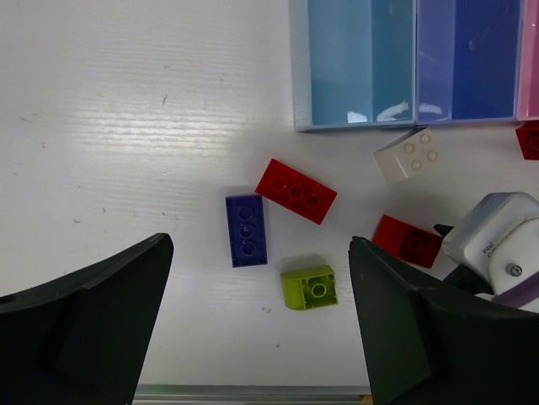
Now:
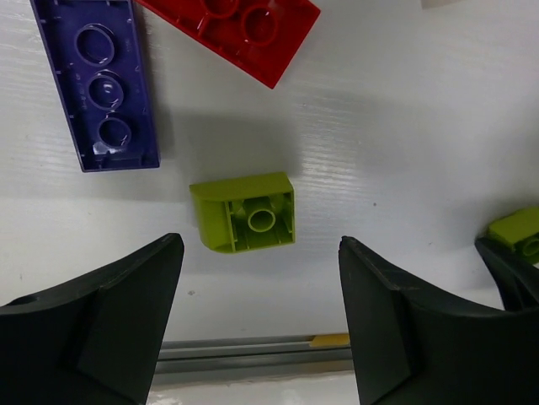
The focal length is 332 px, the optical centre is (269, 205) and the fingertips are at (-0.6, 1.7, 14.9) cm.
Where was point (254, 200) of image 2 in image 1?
[314, 279]
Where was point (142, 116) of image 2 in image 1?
[261, 240]
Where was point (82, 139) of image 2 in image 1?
[234, 252]
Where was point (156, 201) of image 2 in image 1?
[263, 284]
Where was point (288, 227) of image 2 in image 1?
[333, 294]
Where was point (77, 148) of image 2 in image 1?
[232, 256]
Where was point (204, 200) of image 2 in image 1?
[288, 280]
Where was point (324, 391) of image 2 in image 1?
out of view
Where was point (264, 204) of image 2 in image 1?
[319, 282]
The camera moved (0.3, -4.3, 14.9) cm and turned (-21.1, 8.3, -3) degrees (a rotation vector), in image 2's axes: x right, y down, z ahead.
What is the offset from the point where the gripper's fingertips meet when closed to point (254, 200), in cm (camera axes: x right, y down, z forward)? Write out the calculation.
Match in image 1: (314, 279)
Lens distortion: small
Corrected for the turn = (314, 279) rotated by (21.1, -8.3, 3) degrees = (264, 156)
Shift in y = 156 - 200 = -44 px
Pixels from centre = 156 - 205 = -49 px
Depth = (focal length · move down - pixels from centre · move ahead) / shift = (332 · (-4.3) - (-49) · 14.9) / (-44) = (-1427.6 - (-730.1)) / (-44) = -697.5 / (-44) = 15.9 cm
Right of the camera = (x - centre x) · depth / focal length = (254 - 269) · 15.9 / 332 = -0.7 cm
Down from the camera = (y - centre y) · depth / focal length = (200 - 205) · 15.9 / 332 = -0.2 cm
Offset = (right, down, depth) - fingertips = (-0.7, -0.2, 15.9) - (-0.6, 1.7, 14.9) = (-0.1, -1.9, 1.0) cm
Is that point where the fingertips would close? no
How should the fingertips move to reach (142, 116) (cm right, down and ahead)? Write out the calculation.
Match in image 1: (261, 240)
Lens distortion: small
Corrected for the turn = (261, 240) rotated by (21.1, -8.3, 3) degrees = (212, 113)
Shift in x = 212 - 142 = 70 px
Pixels from centre = 212 - 269 = -57 px
Depth = (focal length · move right - pixels from centre · move ahead) / shift = (332 · 0.3 - (-57) · 14.9) / 70 = (99.6 - (-849.3)) / 70 = 948.9 / 70 = 13.6 cm
Right of the camera = (x - centre x) · depth / focal length = (142 - 269) · 13.6 / 332 = -5.2 cm
Down from the camera = (y - centre y) · depth / focal length = (116 - 205) · 13.6 / 332 = -3.6 cm
Offset = (right, down, depth) - fingertips = (-5.2, -3.6, 13.6) - (-0.6, 1.7, 14.9) = (-4.6, -5.3, -1.3) cm
Is that point where the fingertips would close? no
